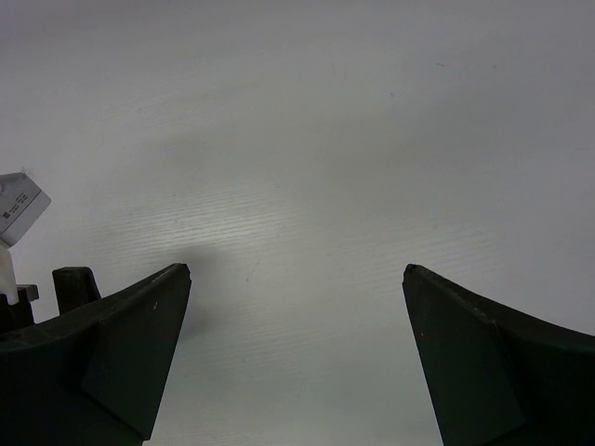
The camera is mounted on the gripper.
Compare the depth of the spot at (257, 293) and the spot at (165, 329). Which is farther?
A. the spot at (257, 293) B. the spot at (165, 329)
A.
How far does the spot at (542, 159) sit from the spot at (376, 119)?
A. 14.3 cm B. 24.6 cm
A.
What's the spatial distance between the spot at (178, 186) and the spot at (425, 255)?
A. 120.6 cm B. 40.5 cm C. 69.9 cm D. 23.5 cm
D.
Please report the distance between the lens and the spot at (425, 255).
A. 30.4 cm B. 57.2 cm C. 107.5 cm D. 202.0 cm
A.
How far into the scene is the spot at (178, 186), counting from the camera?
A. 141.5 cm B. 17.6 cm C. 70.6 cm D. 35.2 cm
D.
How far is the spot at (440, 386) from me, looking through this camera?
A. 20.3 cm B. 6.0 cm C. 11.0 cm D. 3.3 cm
C.
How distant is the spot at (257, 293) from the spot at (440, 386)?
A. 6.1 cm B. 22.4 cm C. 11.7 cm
B.
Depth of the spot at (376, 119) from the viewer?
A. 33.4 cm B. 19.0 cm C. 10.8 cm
A.
